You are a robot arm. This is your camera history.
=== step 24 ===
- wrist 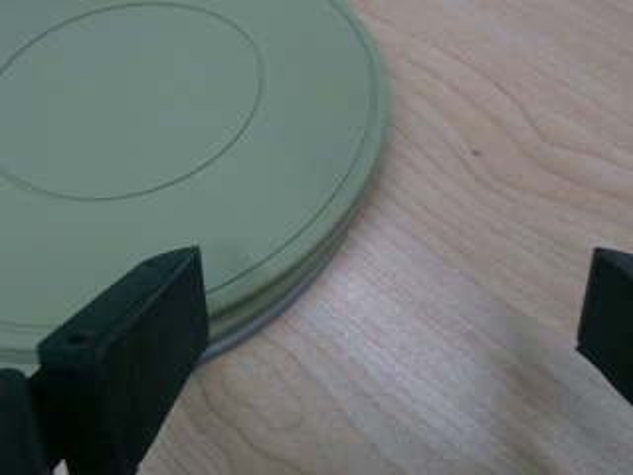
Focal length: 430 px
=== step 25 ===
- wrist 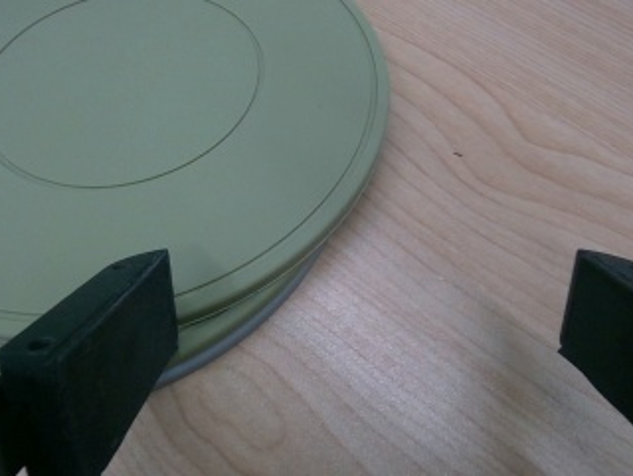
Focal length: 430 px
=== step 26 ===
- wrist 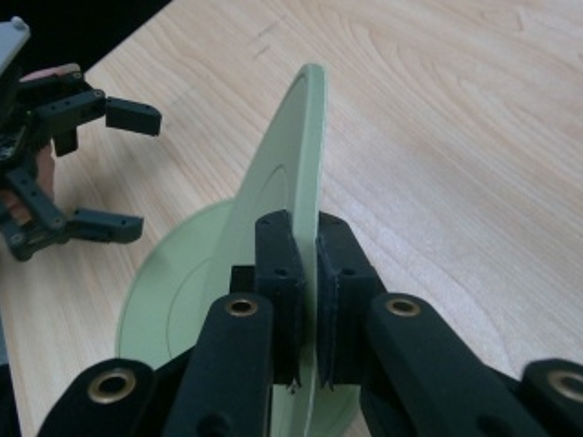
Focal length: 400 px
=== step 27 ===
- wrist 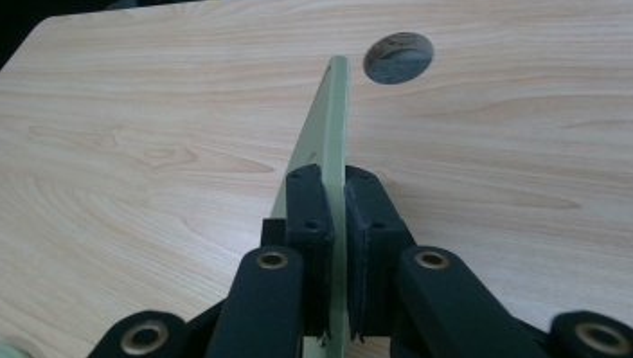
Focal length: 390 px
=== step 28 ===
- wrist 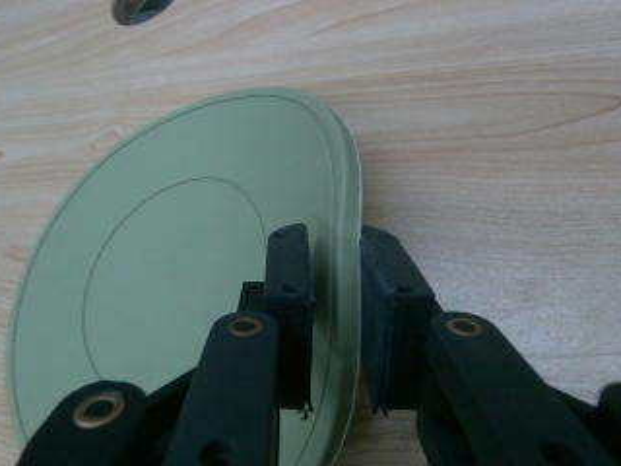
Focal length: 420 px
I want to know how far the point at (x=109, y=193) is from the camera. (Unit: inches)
7.0 inches.
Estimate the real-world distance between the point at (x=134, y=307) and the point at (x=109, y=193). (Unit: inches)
2.2 inches.
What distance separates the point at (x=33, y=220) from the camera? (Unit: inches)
7.5 inches.
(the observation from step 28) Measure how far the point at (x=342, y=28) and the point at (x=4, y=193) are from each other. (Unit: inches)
7.2 inches.
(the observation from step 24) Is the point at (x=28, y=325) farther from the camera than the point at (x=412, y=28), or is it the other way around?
The point at (x=412, y=28).
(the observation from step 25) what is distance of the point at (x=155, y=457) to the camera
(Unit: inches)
3.9 inches.
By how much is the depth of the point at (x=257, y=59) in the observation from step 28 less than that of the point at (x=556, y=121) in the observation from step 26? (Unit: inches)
1.6 inches.
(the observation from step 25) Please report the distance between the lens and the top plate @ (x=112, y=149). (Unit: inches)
4.2 inches.
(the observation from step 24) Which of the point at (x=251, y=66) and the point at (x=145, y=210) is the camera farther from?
The point at (x=251, y=66).
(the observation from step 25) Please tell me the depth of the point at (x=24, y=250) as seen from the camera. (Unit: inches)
3.8 inches.
